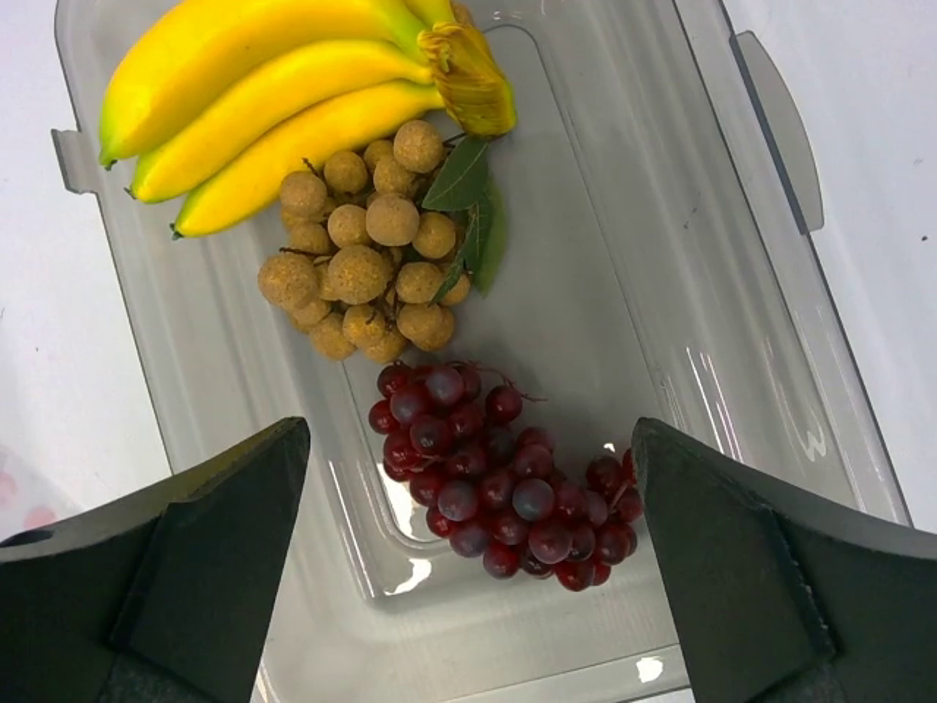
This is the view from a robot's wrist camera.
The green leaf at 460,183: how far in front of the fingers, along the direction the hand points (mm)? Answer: Still 159 mm.
